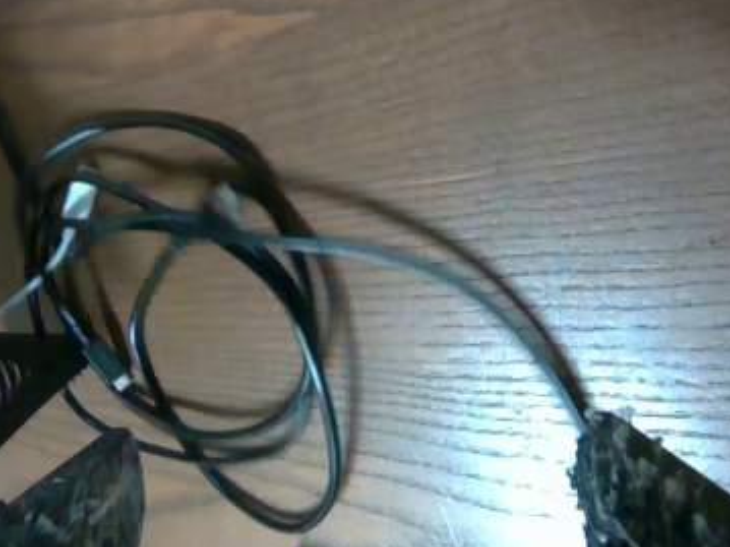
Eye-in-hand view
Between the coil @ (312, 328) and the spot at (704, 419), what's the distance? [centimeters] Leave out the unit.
12.6

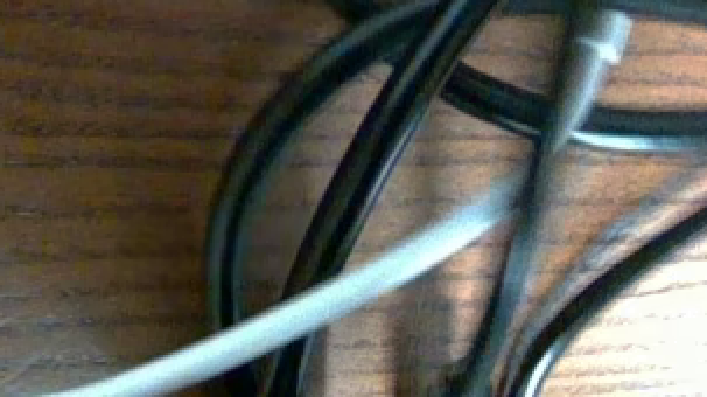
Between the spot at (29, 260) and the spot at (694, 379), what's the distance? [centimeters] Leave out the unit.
10.8

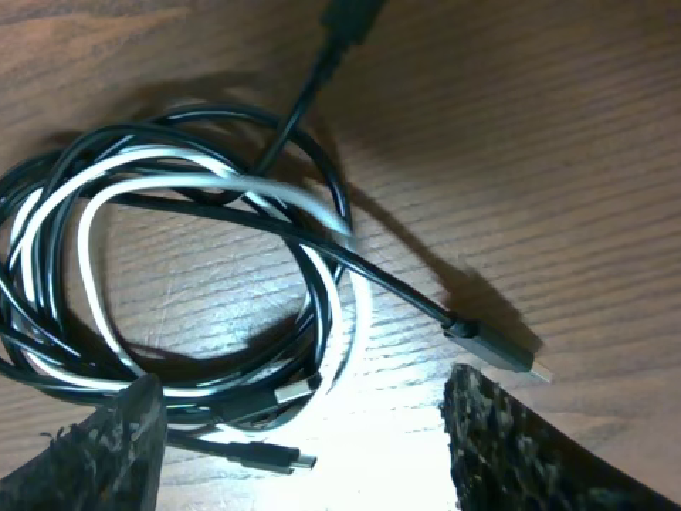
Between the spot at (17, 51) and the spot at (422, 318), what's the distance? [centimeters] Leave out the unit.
16.9

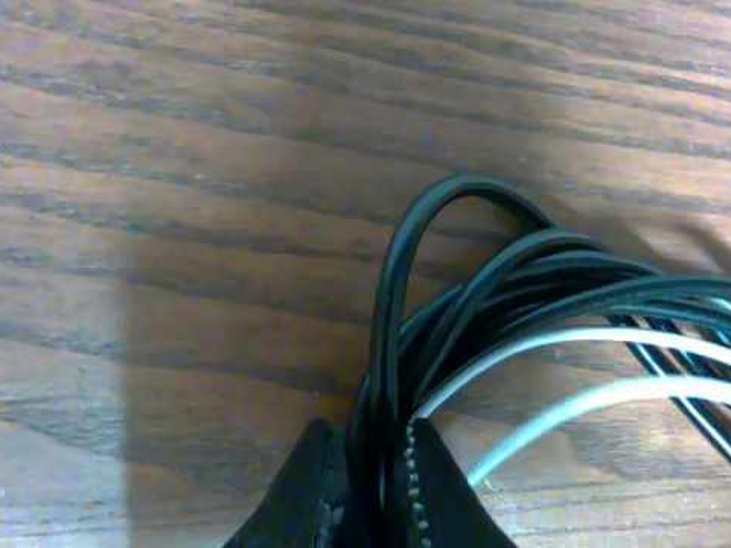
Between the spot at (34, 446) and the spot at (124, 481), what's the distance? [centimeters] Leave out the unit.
1.7

